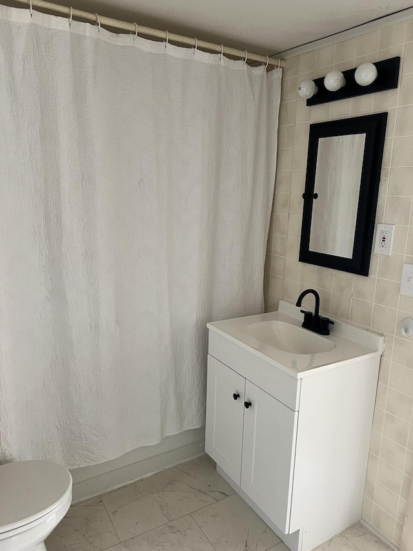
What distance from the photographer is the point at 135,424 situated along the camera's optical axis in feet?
6.86

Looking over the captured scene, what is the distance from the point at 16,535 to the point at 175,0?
2043mm

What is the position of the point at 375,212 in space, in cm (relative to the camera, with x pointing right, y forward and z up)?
(74, 179, 28)

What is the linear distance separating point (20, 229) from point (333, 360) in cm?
137

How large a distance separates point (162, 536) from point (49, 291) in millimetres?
1208

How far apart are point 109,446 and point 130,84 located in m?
1.69

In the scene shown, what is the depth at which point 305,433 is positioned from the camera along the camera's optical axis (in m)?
1.64

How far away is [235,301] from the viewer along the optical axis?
2.31 m

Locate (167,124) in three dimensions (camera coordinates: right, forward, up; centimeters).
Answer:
(-18, 192, 70)

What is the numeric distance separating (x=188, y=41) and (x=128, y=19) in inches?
11.3

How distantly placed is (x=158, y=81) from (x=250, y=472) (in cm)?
184

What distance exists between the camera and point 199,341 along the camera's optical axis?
2.22 metres

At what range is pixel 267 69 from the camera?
2244 millimetres

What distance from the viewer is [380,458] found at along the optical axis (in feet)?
6.06

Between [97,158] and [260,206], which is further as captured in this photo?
[260,206]

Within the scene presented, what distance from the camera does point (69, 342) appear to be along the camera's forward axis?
183 cm

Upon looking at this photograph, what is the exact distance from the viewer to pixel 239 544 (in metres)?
1.82

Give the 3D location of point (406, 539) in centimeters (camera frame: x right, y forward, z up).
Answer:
(83, 171, -110)

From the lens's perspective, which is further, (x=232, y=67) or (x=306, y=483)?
(x=232, y=67)

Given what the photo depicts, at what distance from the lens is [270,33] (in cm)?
192

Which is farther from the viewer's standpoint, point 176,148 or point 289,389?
point 176,148
